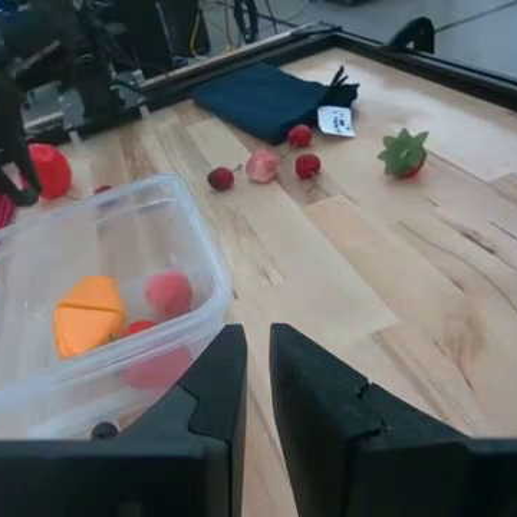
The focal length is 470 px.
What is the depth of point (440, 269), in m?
0.299
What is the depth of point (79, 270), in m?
0.375
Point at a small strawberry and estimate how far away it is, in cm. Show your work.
Pixel: (404, 155)
Edges: (399, 177), (405, 130)
Size in the image = √((405 - 399)² + (177 - 130)²) = 47 px
Real size ≈ 3.8 cm
Distance from the camera = focal length · real size / size in the image = 470 · 3.8 / 47 = 38.0 cm
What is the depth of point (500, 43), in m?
2.639
